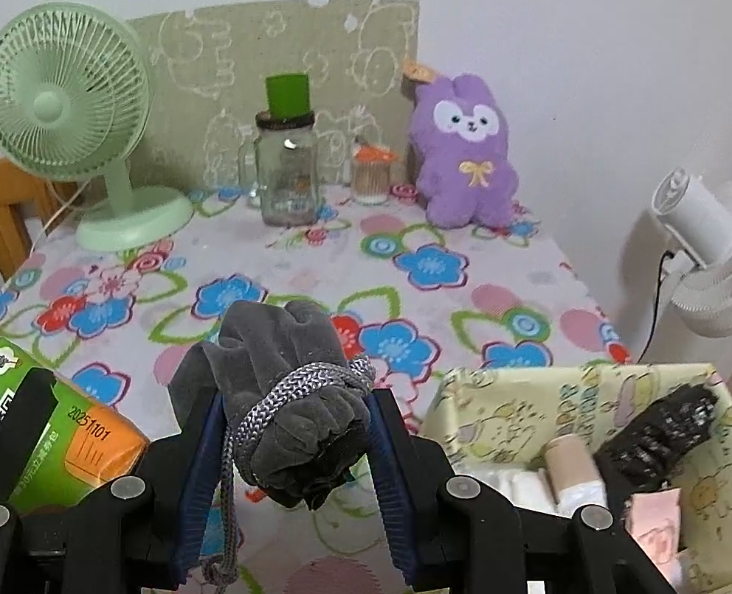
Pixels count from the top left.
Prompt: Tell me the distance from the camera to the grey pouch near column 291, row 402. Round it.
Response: It's roughly 11cm from the lens.

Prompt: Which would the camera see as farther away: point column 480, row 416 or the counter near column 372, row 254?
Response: The counter near column 372, row 254 lies farther out.

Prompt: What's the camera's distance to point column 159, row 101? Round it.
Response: The camera is 59cm from point column 159, row 101.

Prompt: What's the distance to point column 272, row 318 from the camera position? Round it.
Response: 13cm or so.

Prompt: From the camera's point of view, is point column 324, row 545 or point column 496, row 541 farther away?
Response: My answer is point column 324, row 545.

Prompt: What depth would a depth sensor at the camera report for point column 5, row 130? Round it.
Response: 37cm from the camera.

